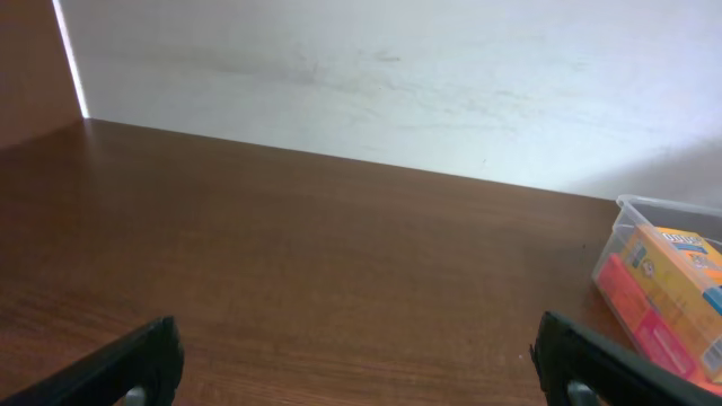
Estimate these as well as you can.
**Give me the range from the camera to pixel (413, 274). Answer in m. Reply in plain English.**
The distance between the lens and pixel (413, 274) is 0.390 m.

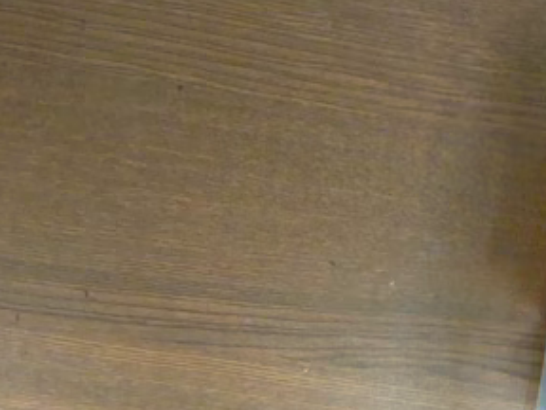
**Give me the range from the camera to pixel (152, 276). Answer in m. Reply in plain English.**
The distance between the lens and pixel (152, 276) is 0.405 m.

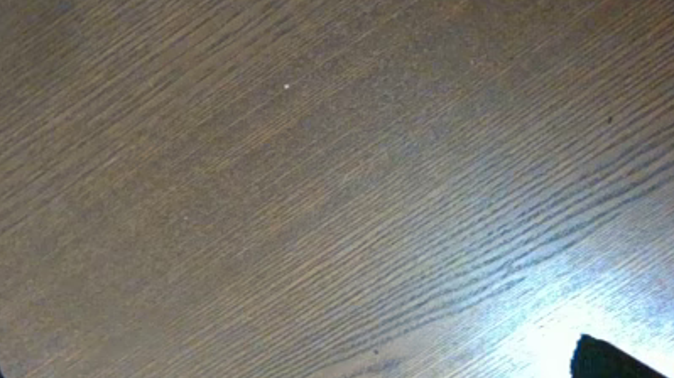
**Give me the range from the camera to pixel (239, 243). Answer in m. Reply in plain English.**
The distance between the lens and pixel (239, 243) is 0.271 m.

